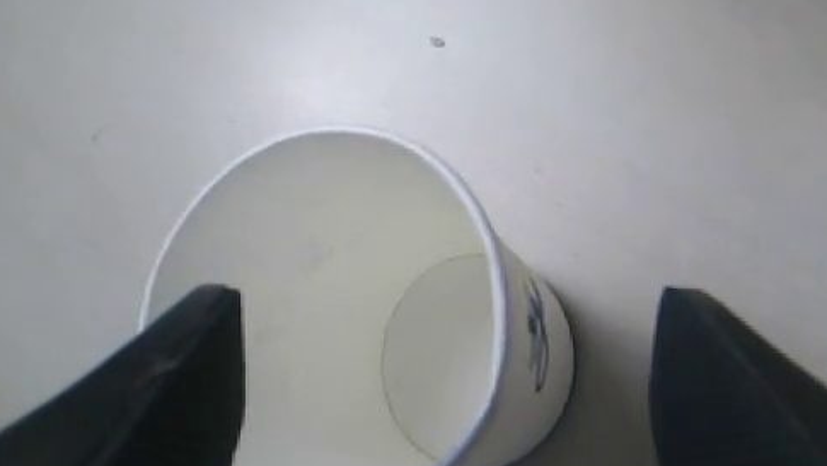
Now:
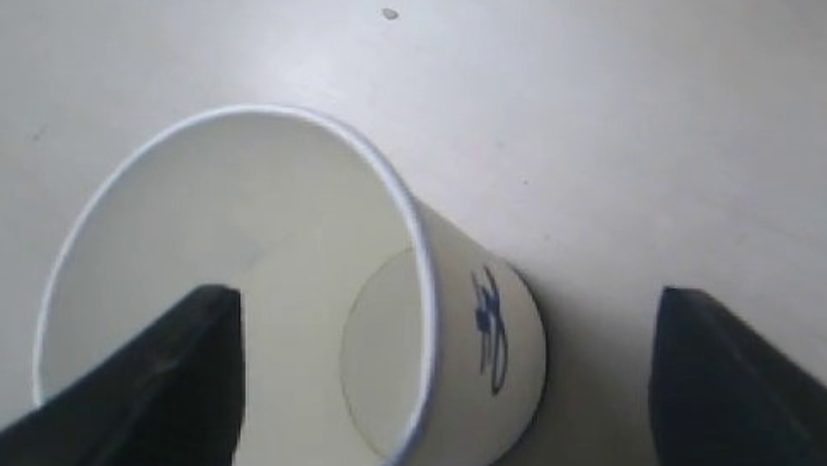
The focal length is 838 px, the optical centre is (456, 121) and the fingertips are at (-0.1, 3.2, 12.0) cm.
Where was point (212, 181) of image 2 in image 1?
[293, 192]
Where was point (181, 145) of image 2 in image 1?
[272, 160]
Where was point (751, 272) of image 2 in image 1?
[762, 296]
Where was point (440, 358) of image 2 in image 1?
[507, 355]
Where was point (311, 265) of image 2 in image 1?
[364, 270]
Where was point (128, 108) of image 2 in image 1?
[186, 118]
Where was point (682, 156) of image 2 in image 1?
[702, 187]
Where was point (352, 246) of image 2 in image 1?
[402, 255]
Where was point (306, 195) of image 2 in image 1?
[372, 207]
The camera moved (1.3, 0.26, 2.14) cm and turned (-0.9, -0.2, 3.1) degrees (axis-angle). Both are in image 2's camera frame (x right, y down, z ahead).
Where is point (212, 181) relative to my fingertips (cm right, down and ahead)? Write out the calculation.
Match in image 1: (293, 192)
Lens distortion: small
With the camera's turn undone = (293, 192) rotated by (0.9, 0.2, -3.1) degrees = (300, 187)
Parallax in x = 300 - 212 = 88 px
Pixels from centre = 300 - 456 = -156 px
Depth = (focal length * move right - pixels from centre * move ahead) / parallax = (838 * 1.3 - (-156) * 2.14) / 88 = (1089.4 - (-333.84)) / 88 = 1423.24 / 88 = 16.2 cm
Right of the camera = (x - centre x) * depth / focal length = (212 - 456) * 16.2 / 838 = -4.7 cm
Down from the camera = (y - centre y) * depth / focal length = (181 - 121) * 16.2 / 838 = 1.2 cm
Offset = (right, down, depth) - fingertips = (-4.7, 1.2, 16.2) - (-0.1, 3.2, 12.0) = (-4.6, -2.0, 4.2) cm
Between the fingers? no
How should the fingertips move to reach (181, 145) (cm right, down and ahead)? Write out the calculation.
Match in image 1: (272, 160)
Lens distortion: small
With the camera's turn undone = (272, 160) rotated by (0.9, 0.2, -3.1) degrees = (277, 157)
Parallax in x = 277 - 181 = 96 px
Pixels from centre = 277 - 456 = -179 px
Depth = (focal length * move right - pixels from centre * move ahead) / parallax = (838 * 1.3 - (-179) * 2.14) / 96 = (1089.4 - (-383.06)) / 96 = 1472.46 / 96 = 15.3 cm
Right of the camera = (x - centre x) * depth / focal length = (181 - 456) * 15.3 / 838 = -5.0 cm
Down from the camera = (y - centre y) * depth / focal length = (145 - 121) * 15.3 / 838 = 0.4 cm
Offset = (right, down, depth) - fingertips = (-5.0, 0.4, 15.3) - (-0.1, 3.2, 12.0) = (-4.9, -2.8, 3.3) cm
Between the fingers? no
